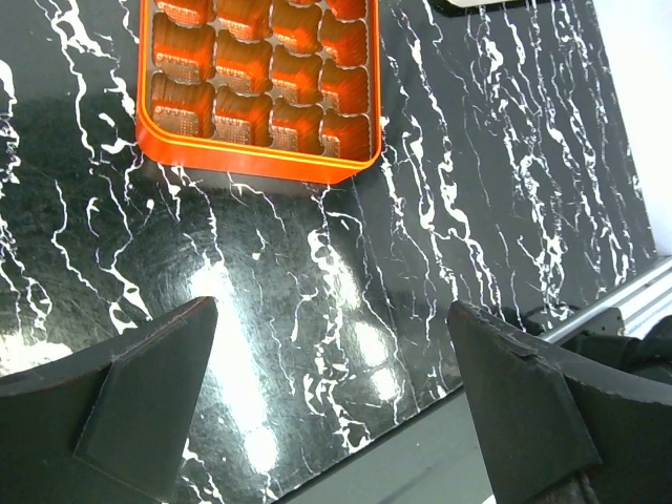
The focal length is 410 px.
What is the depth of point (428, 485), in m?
0.40
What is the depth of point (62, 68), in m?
0.29
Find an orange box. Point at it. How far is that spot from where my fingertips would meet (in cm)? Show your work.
Where the fingertips would meet: pixel (332, 309), depth ~ 14.9 cm
Orange box: pixel (232, 120), depth ~ 33.6 cm
Ahead = object depth - fingertip depth = 33.6 - 14.9 = 18.7 cm
Right of the fingertips ~ -8.4 cm
Down from the fingertips ~ -13.1 cm
Distance = sqrt(ahead**2 + right**2 + down**2) = sqrt(18.7**2 + (-8.4)**2 + (-13.1)**2) = 24.3 cm
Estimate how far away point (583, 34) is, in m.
0.60
